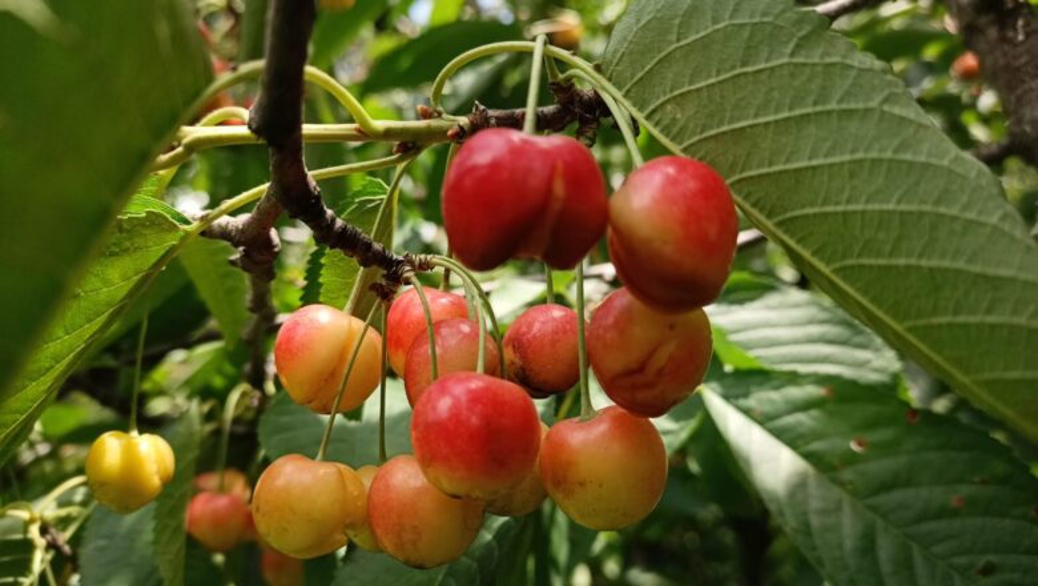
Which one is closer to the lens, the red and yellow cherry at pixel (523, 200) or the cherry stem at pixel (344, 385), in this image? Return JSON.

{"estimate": "red and yellow cherry"}

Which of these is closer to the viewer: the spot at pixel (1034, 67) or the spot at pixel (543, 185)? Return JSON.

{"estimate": "spot at pixel (543, 185)"}

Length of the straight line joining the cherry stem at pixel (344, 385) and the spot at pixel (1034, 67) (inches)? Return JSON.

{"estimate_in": 7}

